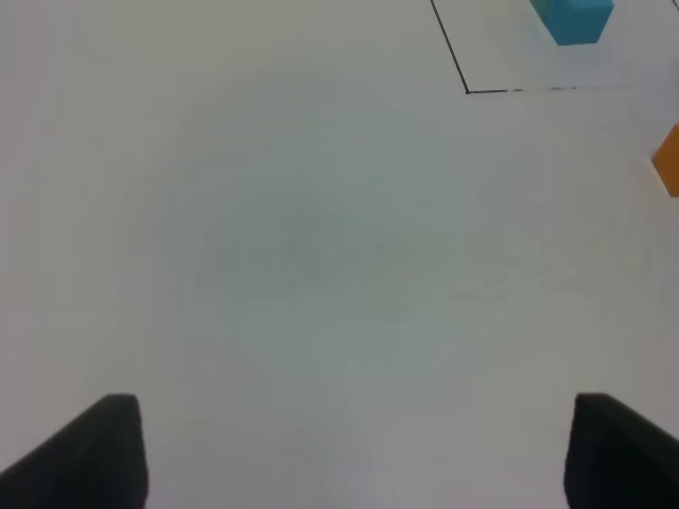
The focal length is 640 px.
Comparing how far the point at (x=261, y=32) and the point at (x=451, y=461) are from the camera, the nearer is the point at (x=451, y=461).
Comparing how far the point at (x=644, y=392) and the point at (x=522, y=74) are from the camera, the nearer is the point at (x=644, y=392).
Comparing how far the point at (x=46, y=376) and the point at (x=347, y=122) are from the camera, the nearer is the point at (x=46, y=376).
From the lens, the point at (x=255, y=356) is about 36 centimeters away.
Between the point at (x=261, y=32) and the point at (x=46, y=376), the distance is 35 centimeters.
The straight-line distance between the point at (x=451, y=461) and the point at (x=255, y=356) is 12 centimeters.
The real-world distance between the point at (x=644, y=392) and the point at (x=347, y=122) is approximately 28 centimeters.
